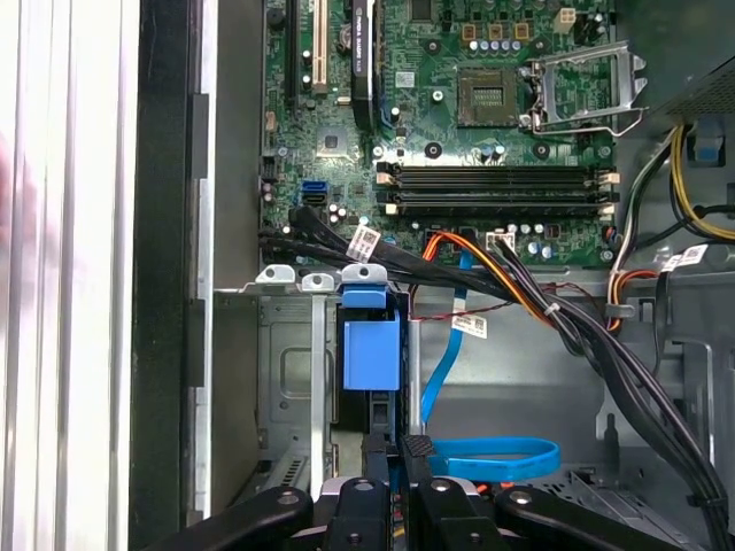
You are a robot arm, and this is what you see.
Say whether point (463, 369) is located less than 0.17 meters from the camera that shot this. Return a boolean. false
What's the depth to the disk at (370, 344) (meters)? roughly 0.173 meters
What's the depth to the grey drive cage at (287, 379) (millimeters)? roughly 325 millimeters
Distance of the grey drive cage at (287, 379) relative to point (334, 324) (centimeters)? roughly 16.0 centimeters
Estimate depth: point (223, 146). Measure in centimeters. roughly 19.1 centimeters
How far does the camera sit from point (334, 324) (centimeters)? roughly 18.0 centimeters
